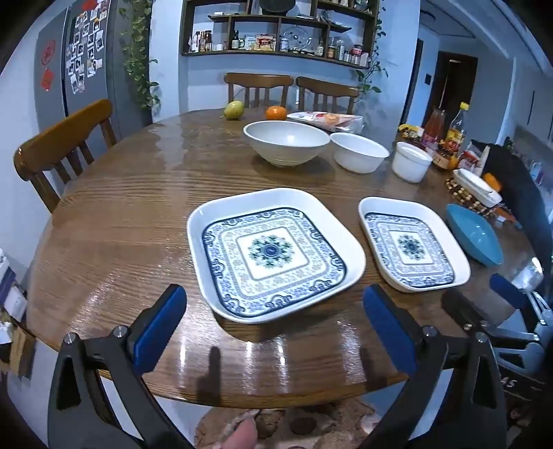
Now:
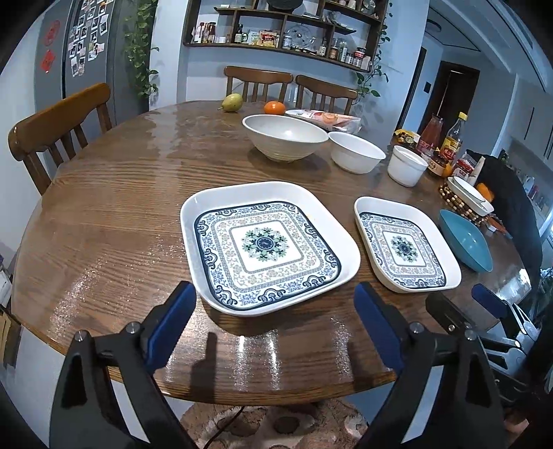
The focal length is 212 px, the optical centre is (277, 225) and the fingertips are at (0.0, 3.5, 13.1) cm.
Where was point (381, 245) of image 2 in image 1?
[387, 245]
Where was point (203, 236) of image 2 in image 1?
[210, 246]
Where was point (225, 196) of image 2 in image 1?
[230, 206]
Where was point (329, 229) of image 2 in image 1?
[334, 232]
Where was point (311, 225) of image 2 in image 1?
[316, 230]
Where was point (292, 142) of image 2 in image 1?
[294, 147]
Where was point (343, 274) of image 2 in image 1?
[348, 277]
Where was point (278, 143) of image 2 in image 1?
[280, 149]
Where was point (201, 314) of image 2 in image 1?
[211, 322]
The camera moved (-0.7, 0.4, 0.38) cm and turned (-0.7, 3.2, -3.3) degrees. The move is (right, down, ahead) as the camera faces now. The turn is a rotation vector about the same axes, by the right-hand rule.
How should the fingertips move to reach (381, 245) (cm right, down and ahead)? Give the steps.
In image 1: (387, 245)
Lens distortion: too large to triangulate
Depth by eye ≈ 22.4 cm
Right of the camera ≈ 12.0 cm
Down from the camera ≈ 2.4 cm
From the fingertips = (right, down, depth) − fingertips = (12.0, 2.4, 22.4) − (0.0, 3.5, 13.1) = (12.0, -1.1, 9.3) cm
Is that point where the fingertips would close? no
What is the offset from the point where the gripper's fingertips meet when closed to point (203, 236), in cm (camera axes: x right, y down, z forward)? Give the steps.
In image 1: (210, 246)
Lens distortion: small
With the camera's turn undone = (210, 246) rotated by (0.7, -3.2, 3.3) degrees = (196, 239)
Shift in x = 196 − 203 = -7 px, too small to triangulate
Depth by eye ≈ 18.8 cm
Right of the camera ≈ -6.9 cm
Down from the camera ≈ 1.0 cm
From the fingertips = (right, down, depth) − fingertips = (-6.9, 1.0, 18.8) − (0.0, 3.5, 13.1) = (-6.9, -2.5, 5.7) cm
Is that point where the fingertips would close? no
